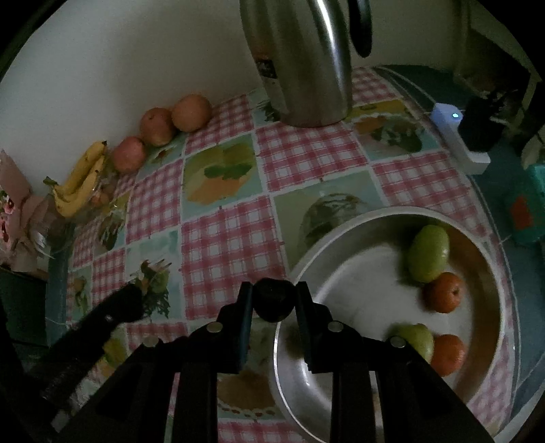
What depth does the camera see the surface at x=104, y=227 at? about 320mm
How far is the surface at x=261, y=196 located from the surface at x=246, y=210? about 23mm
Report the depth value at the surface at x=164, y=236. about 261mm
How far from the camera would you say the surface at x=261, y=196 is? about 239mm
